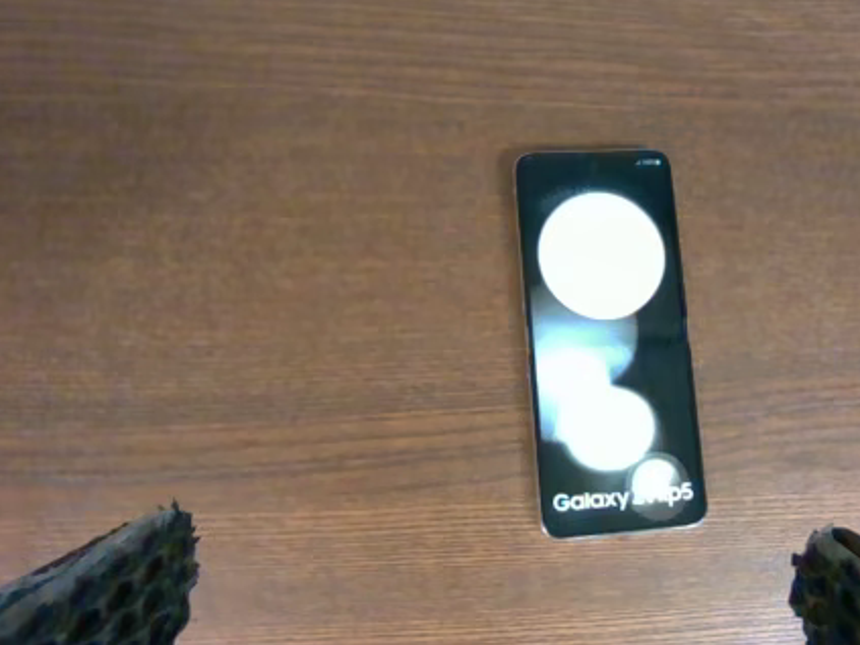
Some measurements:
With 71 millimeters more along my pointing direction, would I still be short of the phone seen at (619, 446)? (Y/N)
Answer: Y
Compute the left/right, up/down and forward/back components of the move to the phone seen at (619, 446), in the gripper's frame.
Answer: right 46 millimeters, then down 95 millimeters, then forward 155 millimeters
